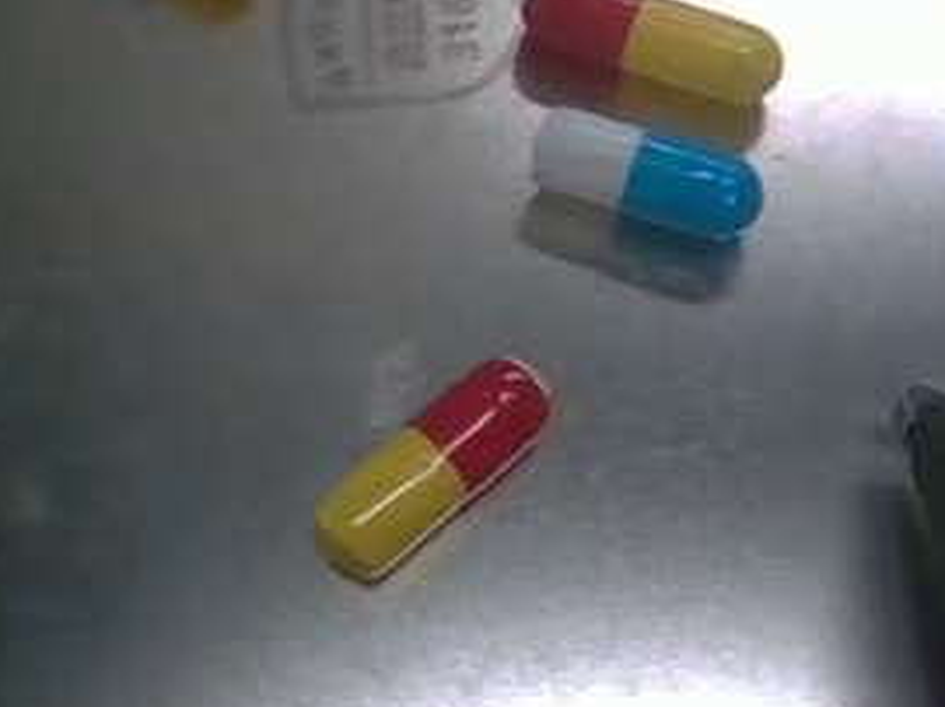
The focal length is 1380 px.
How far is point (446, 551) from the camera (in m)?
0.102
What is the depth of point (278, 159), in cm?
11.9
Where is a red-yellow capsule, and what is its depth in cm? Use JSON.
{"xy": [481, 425], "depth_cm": 10.4}
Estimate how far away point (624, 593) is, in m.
0.100
